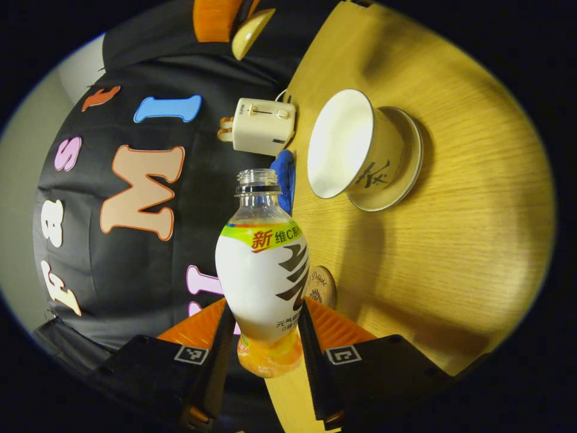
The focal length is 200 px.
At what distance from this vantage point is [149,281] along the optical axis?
1.656 feet

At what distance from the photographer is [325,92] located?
0.924 ft

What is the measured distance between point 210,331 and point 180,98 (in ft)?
2.783

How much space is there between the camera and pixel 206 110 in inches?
22.31

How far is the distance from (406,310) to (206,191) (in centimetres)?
63.0

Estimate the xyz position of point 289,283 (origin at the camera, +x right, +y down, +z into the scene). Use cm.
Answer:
(0.1, 3.9, 9.4)

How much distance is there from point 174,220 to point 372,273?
59.9 cm

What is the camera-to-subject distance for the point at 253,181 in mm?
101

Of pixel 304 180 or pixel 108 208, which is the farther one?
pixel 108 208

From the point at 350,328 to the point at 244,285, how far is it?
65 millimetres

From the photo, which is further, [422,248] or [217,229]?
[217,229]

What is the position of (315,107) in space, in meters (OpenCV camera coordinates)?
(0.059, -0.243, 0.323)

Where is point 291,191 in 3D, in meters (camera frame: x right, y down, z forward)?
(0.006, -0.059, 0.395)

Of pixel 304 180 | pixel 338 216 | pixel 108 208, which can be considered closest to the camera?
pixel 338 216

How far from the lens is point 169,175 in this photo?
1.784 feet

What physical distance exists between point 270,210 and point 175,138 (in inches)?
26.89

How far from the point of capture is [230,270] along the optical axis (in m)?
0.092

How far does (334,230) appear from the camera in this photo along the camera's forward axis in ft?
0.758

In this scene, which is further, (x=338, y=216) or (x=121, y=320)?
(x=121, y=320)

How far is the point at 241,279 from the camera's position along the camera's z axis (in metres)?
0.090

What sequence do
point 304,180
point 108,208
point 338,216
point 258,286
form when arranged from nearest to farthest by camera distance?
1. point 258,286
2. point 338,216
3. point 304,180
4. point 108,208

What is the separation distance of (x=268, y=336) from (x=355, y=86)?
0.303m

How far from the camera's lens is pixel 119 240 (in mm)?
471
